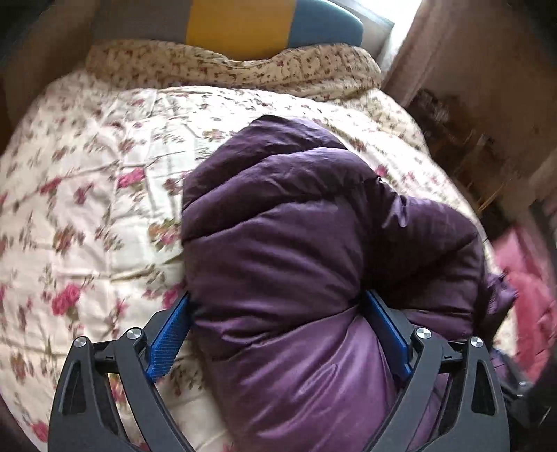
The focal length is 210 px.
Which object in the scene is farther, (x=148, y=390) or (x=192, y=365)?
(x=192, y=365)

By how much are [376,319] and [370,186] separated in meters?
0.072

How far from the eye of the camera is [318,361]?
3.05 inches

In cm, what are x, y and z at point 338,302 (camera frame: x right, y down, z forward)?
(3.0, 3.5, 10.0)

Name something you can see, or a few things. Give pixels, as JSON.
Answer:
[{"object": "floral quilt", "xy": [87, 209]}]

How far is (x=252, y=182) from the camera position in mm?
100

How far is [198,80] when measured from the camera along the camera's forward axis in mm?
543

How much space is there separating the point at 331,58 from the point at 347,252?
0.928 m

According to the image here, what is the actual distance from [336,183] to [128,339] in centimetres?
12.0

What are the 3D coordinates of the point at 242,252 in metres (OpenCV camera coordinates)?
(-0.016, 0.009, 0.093)

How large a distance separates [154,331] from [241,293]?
0.144 ft

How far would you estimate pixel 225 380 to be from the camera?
3.18 inches

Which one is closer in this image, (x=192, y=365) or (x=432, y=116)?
(x=192, y=365)

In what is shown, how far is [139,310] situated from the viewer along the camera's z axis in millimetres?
109

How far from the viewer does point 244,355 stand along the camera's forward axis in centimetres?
8.0

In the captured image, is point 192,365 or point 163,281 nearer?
point 192,365

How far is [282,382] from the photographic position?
0.070 metres

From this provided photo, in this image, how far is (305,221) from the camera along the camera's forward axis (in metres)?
0.098
